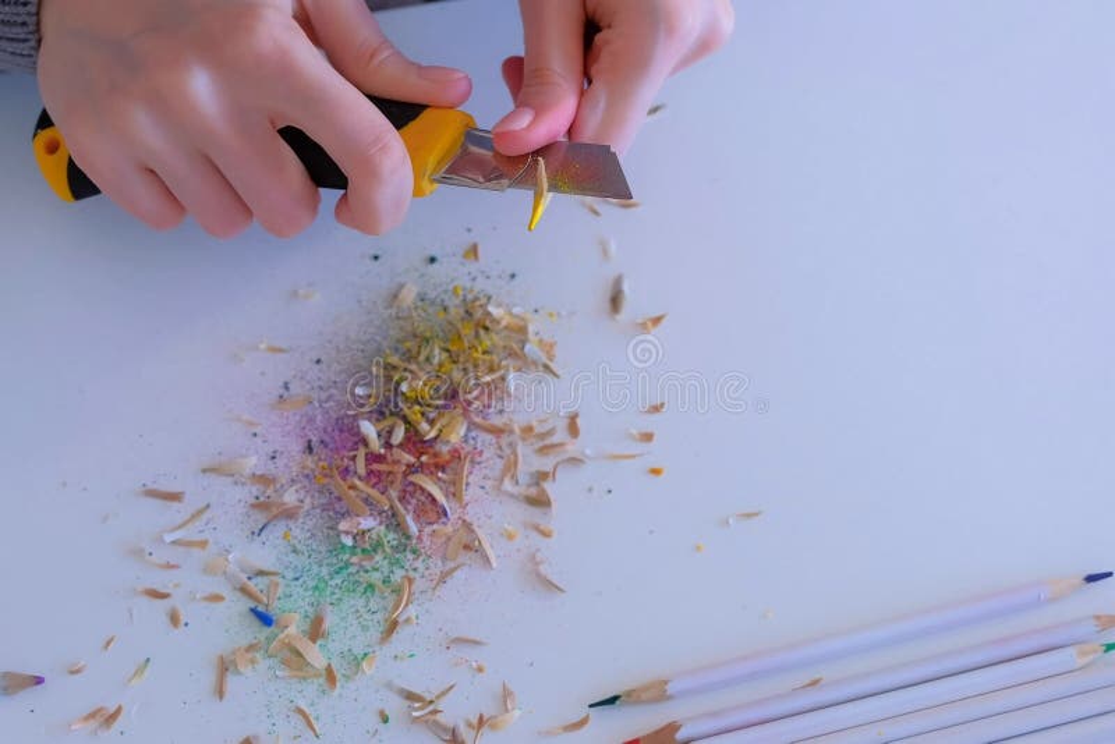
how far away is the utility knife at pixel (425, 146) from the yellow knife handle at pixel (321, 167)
Approximately 4.0 centimeters.
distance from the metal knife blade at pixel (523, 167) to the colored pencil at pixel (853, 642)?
Approximately 19.2 centimeters.
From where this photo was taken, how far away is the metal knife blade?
Approximately 53.3 centimeters.
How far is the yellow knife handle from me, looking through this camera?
Approximately 54.4 centimeters.
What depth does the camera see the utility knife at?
Approximately 52.8 centimeters.
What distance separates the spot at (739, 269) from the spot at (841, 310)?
Approximately 4.0 centimeters.
